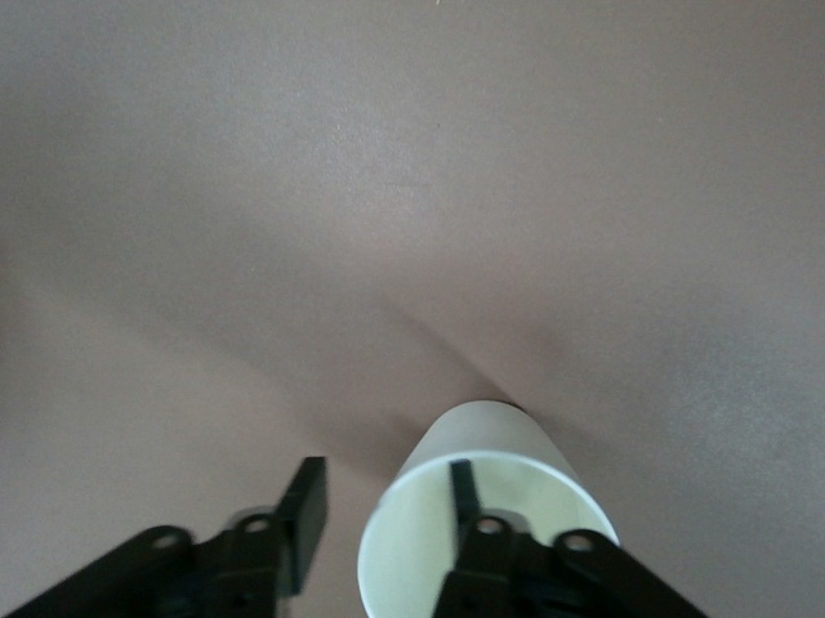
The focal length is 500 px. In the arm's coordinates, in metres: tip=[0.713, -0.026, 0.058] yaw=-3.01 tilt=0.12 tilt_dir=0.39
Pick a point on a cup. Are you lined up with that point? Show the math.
Cup: at (417, 541)
Where the gripper would land: (385, 503)
Error right in the image ≈ 0.008 m
Error up in the image ≈ -0.026 m
Image right, in the arm's axes = (cos(yaw), sin(yaw)) = (cos(-3.01), sin(-3.01)) = (-0.991, -0.131)
Image up, in the arm's axes = (-sin(yaw), cos(yaw)) = (0.131, -0.991)
Move = error right × image right + error up × image up = 0.008 × (-0.991, -0.131) + (-0.026) × (0.131, -0.991) = (-0.011, 0.025) m
Target = tip + move = (0.713, -0.026) + (-0.011, 0.025) = (0.702, -0.001) m
Distance to move = √((-0.011)² + 0.025²) = 0.027 m
Lined up (within 0.02 m)? 0.027 ≥ 0.02, so no
